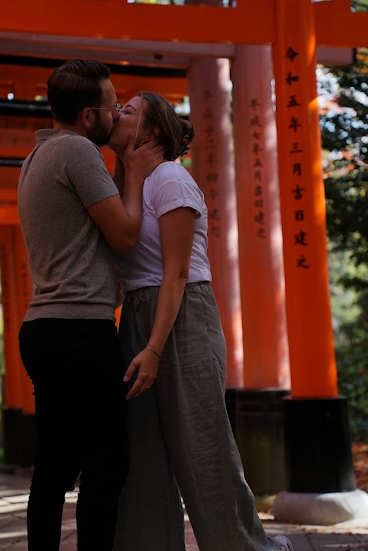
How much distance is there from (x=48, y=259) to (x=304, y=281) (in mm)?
3130

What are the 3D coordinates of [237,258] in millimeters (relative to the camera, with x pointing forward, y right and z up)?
(7824, 469, 150)

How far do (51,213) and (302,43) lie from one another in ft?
11.5

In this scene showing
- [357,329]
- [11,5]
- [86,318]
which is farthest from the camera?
[357,329]

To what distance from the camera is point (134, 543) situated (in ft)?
9.09

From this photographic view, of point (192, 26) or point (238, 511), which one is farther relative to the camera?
point (192, 26)

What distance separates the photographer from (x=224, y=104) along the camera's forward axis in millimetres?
7711

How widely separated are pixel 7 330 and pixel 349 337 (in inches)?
224

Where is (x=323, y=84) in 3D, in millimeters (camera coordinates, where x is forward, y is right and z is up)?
(10657, 1649, 2272)

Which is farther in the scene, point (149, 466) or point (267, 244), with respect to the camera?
point (267, 244)

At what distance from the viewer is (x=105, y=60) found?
25.8 feet

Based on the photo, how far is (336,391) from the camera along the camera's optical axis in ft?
18.4

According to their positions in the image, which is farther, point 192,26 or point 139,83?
point 139,83

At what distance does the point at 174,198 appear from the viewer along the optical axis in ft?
8.75

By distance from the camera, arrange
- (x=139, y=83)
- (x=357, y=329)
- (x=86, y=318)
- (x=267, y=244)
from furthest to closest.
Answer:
(x=357, y=329) > (x=139, y=83) > (x=267, y=244) > (x=86, y=318)

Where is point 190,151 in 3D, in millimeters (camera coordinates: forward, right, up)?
(8955, 66, 1243)

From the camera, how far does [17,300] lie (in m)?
13.7

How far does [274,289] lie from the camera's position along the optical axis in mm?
6843

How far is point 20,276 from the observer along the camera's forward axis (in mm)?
13054

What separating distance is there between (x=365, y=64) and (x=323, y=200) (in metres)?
4.71

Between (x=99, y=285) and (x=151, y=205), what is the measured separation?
305 millimetres

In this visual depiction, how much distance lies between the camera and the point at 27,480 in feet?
36.4

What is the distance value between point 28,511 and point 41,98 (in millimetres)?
10222
